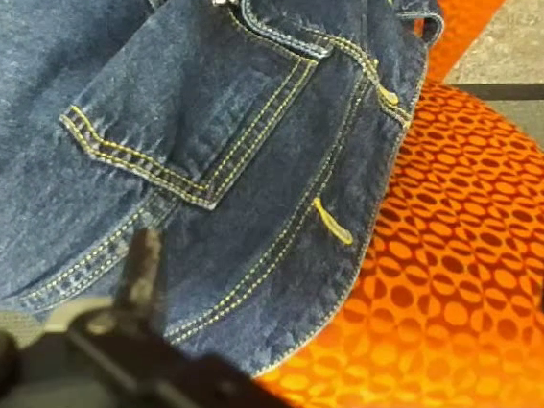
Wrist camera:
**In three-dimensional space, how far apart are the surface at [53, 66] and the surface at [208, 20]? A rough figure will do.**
Measured point to point, the surface at [53, 66] and the surface at [208, 20] are 71mm apart.

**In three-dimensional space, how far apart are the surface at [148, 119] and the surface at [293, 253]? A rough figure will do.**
Measured point to point, the surface at [148, 119] and the surface at [293, 253] are 85mm apart.

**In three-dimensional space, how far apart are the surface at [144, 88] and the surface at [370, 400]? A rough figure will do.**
Measured point to point, the surface at [144, 88] and the surface at [370, 400] are 189mm apart.

